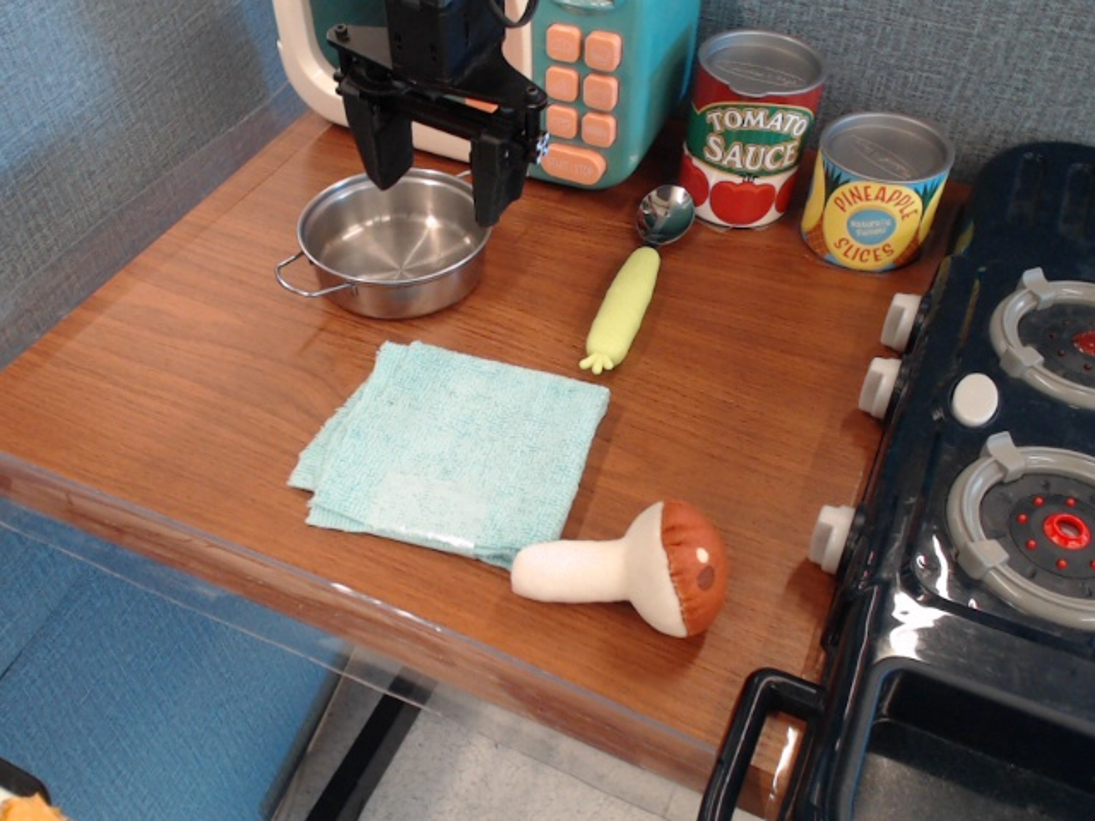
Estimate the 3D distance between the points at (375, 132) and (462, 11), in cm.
7.6
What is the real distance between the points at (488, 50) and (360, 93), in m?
0.058
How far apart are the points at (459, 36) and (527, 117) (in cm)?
4.0
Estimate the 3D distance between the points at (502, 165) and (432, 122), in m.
0.041
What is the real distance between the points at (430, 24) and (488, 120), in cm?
4.9
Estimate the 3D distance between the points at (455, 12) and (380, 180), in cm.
10.0
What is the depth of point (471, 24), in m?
0.412
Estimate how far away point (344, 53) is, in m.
0.445
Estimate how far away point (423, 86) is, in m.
0.419
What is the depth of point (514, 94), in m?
0.413
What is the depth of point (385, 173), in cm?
47.6
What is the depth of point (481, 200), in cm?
44.9
